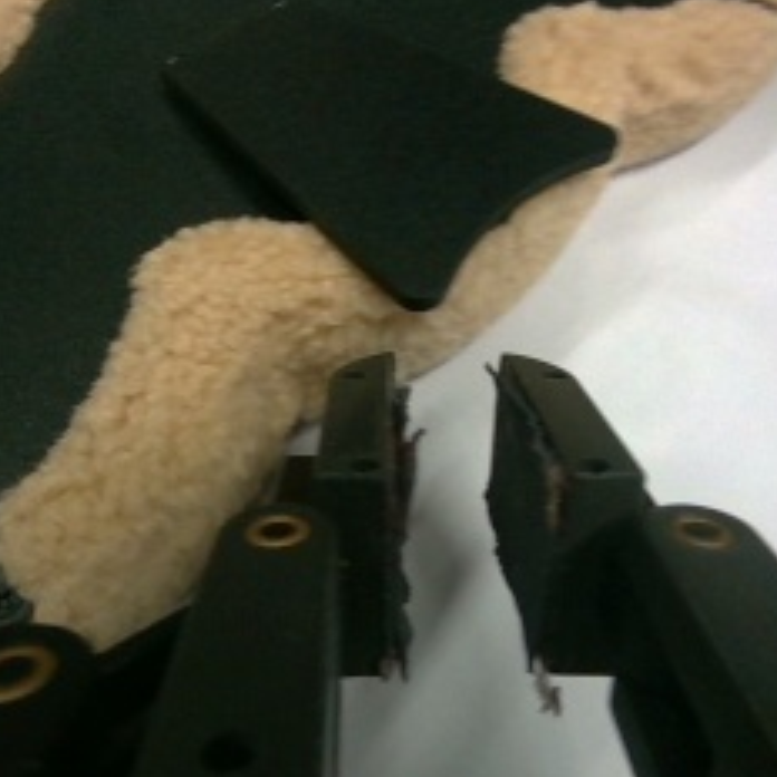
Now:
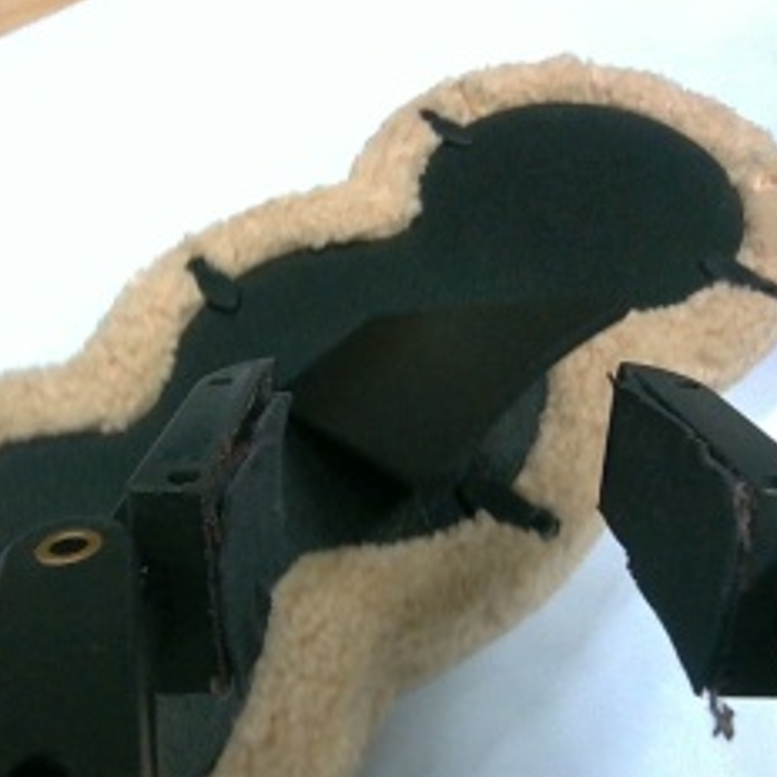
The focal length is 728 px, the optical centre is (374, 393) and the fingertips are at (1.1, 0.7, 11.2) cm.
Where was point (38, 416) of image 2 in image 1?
out of view
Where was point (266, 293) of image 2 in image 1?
out of view
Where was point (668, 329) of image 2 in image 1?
[649, 27]
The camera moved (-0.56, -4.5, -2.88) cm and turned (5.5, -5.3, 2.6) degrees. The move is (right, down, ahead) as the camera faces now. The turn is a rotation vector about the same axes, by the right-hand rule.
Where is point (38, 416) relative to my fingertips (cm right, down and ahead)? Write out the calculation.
Same point in image 1: out of view, so can't triangulate
Depth ≈ 16.3 cm
Right of the camera = (x − centre x) × depth ÷ focal length = (38 − 374) × 16.3 ÷ 728 = -7.5 cm
Down from the camera = (y − centre y) × depth ÷ focal length = (416 − 393) × 16.3 ÷ 728 = 0.5 cm
From the fingertips = (right, down, depth) − fingertips = (-7.5, 0.5, 16.3) − (1.1, 0.7, 11.2) = (-8.6, -0.2, 5.1) cm
Between the fingers? no
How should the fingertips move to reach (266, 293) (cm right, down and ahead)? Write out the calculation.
Same point in image 1: out of view, so can't triangulate
Depth ≈ 18.7 cm
Right of the camera = (x − centre x) × depth ÷ focal length = (266 − 374) × 18.7 ÷ 728 = -2.8 cm
Down from the camera = (y − centre y) × depth ÷ focal length = (293 − 393) × 18.7 ÷ 728 = -2.6 cm
From the fingertips = (right, down, depth) − fingertips = (-2.8, -2.6, 18.7) − (1.1, 0.7, 11.2) = (-3.9, -3.3, 7.5) cm
Between the fingers? no
